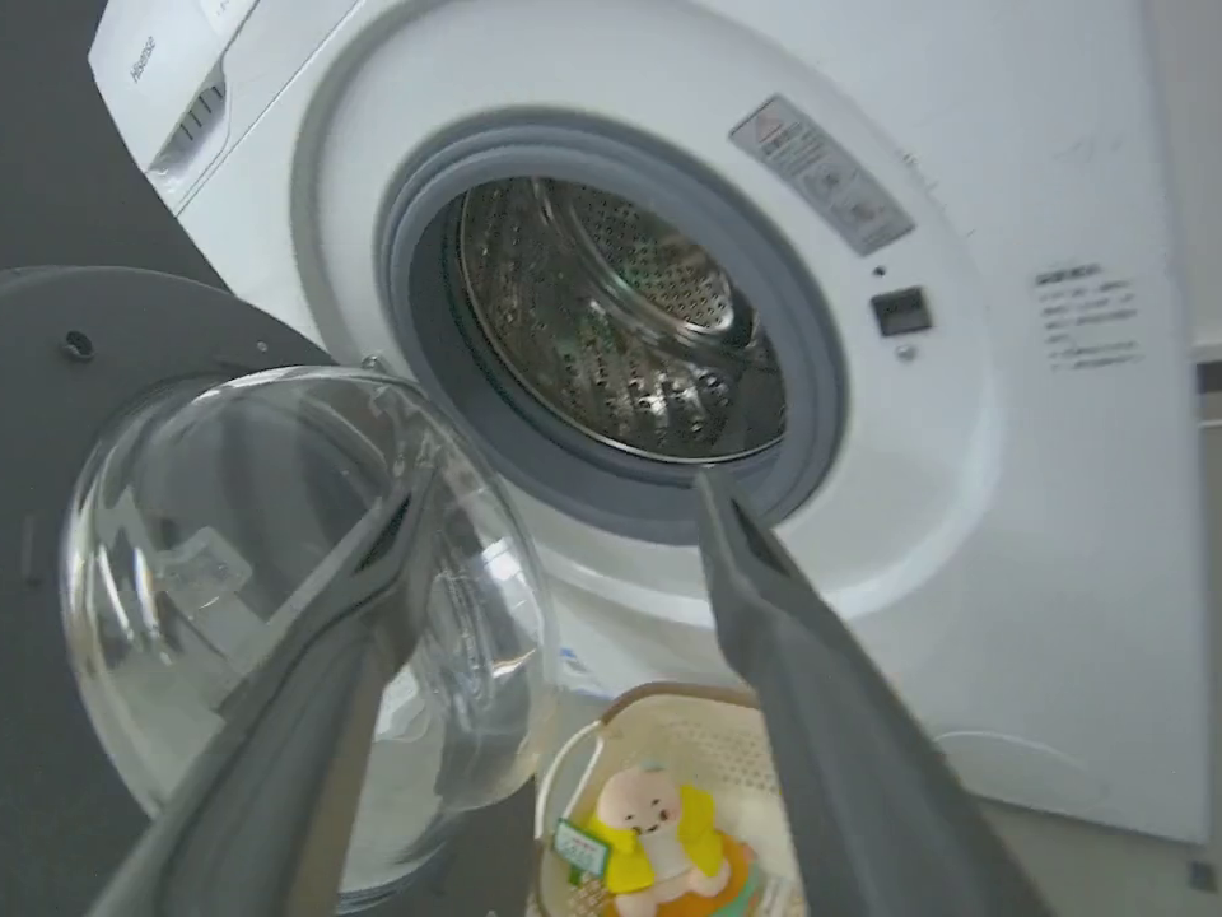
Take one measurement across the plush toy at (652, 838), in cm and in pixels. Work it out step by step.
Physical size: about 9.3 cm
Edges: (610, 851), (713, 820)
Size in the image = sqrt((713 - 610)^2 + (851 - 820)^2) = 108 px
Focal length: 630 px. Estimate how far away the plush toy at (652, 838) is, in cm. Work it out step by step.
Depth = focal length * physical size / size in the image = 630 * 9.3 / 108 = 54.2 cm
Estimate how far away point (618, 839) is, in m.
0.523
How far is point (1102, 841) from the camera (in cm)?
45.1
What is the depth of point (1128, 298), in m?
0.214
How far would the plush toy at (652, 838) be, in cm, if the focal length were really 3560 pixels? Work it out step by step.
Depth = focal length * physical size / size in the image = 3560 * 9.3 / 108 = 306.6 cm
